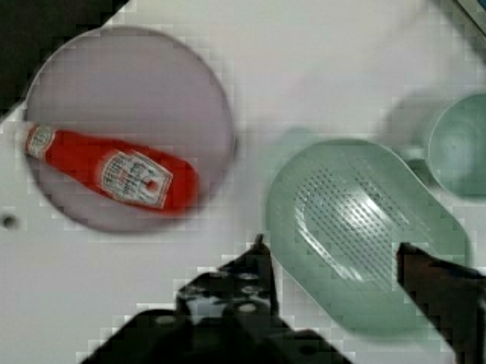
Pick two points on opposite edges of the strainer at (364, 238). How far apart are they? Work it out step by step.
True size ≈ 18.3 cm
Opposite edges: (309, 292), (421, 183)
Size in the image = sqrt((421 - 309)^2 + (292 - 183)^2) = 156 px
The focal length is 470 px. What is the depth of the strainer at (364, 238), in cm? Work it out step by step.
Distance = focal length * true size / size in the image = 470 * 18.3 / 156 = 55.1 cm
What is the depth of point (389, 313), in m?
0.549
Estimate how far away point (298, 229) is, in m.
0.560
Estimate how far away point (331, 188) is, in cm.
56.1
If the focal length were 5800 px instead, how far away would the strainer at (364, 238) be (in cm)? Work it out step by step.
Distance = focal length * true size / size in the image = 5800 * 18.3 / 156 = 680.4 cm
